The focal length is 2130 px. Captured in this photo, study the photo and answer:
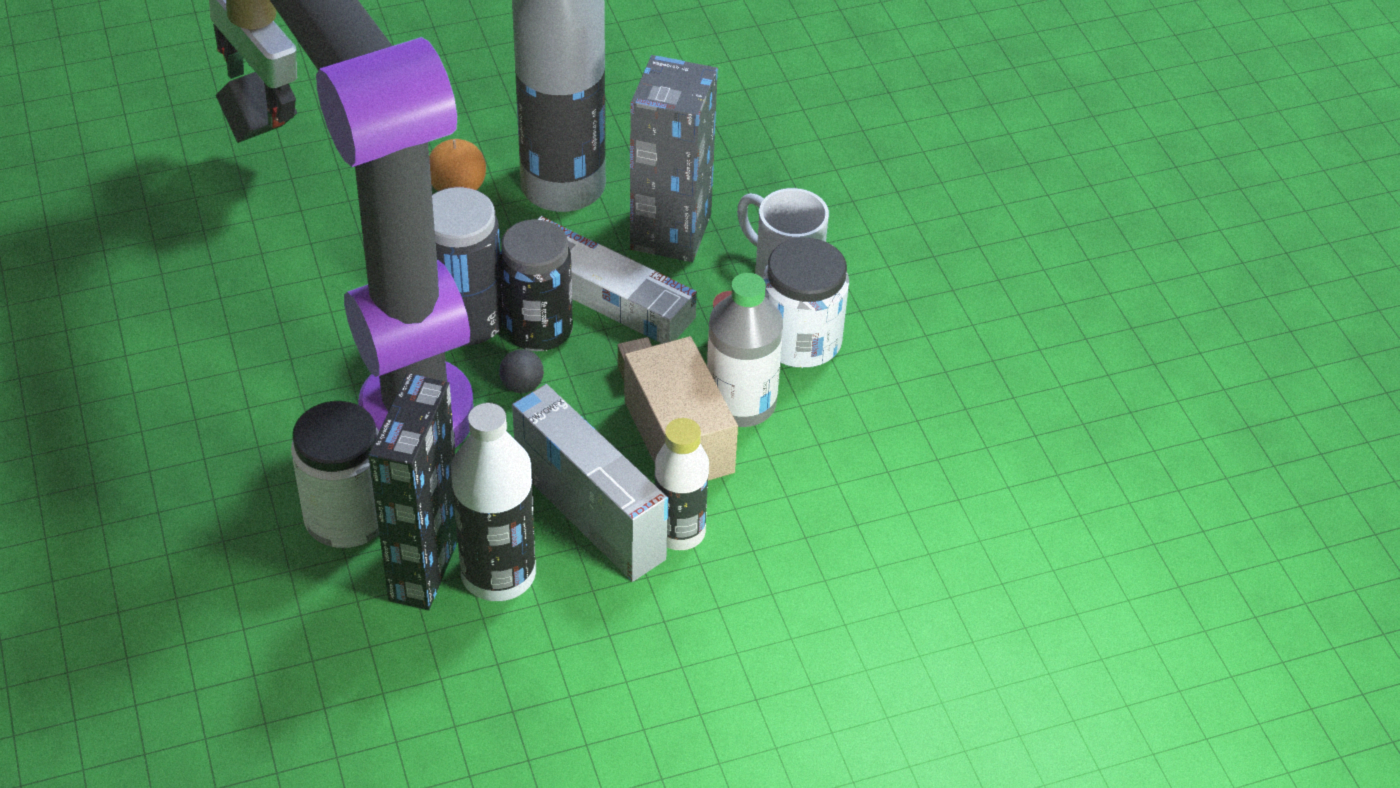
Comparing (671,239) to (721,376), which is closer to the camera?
(721,376)

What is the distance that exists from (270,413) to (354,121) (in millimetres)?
437

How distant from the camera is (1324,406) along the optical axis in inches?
79.57

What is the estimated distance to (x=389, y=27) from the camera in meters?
2.354

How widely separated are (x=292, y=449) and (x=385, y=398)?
0.438 feet

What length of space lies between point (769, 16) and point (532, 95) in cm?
42.5

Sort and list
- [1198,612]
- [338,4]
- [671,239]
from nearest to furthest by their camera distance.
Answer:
[338,4], [1198,612], [671,239]

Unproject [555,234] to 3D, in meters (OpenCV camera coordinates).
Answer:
(-0.134, -0.148, 1.975)

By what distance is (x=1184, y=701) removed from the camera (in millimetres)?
1796

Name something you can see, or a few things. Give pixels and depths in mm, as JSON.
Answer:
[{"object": "jar", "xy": [808, 299], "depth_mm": 1962}]

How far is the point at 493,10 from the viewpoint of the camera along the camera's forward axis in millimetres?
2379

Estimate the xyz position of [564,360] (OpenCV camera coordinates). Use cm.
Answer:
(-13.0, -3.2, 203.3)

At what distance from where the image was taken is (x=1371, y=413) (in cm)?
201.7

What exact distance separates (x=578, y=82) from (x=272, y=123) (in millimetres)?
312

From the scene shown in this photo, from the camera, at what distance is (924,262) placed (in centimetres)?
213.4

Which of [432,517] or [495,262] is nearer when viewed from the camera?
[432,517]

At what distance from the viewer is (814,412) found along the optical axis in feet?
6.556

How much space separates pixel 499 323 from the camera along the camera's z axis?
2043 mm
